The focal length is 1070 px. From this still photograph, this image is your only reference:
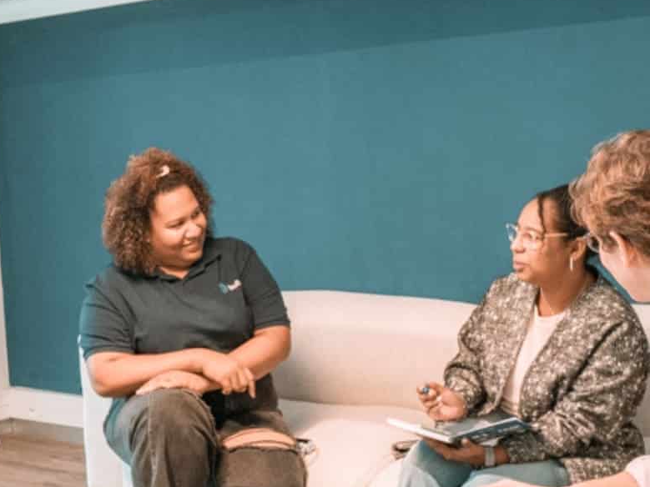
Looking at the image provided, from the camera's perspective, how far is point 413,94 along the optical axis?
12.2 ft

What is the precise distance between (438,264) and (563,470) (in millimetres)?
1292

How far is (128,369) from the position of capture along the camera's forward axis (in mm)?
2826

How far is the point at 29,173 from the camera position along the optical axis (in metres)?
4.82

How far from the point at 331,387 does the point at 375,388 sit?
150mm

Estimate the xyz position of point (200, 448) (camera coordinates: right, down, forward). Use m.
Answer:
(-0.32, 0.52, 2.66)

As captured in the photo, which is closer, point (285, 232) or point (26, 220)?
point (285, 232)

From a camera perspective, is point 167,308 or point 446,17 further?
point 446,17

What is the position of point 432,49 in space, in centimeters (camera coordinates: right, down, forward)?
(36, -65, 368)

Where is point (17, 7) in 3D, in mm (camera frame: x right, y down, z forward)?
(-1231, -940, 4286)

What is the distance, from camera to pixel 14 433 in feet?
16.1

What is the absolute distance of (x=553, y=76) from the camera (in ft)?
11.4

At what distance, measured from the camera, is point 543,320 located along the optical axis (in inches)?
106

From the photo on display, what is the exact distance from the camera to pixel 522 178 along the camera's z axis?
3533 mm

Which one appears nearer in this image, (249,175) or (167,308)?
(167,308)

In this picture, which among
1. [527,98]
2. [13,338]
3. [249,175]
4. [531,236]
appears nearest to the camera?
[531,236]

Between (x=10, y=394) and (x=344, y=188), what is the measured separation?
82.8 inches

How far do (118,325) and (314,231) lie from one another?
4.04ft

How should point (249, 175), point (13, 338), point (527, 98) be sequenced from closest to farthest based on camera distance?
1. point (527, 98)
2. point (249, 175)
3. point (13, 338)

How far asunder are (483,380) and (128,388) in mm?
942

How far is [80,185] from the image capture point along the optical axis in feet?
15.2

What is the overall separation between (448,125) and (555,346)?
1.26 m

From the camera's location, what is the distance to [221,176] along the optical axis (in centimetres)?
422
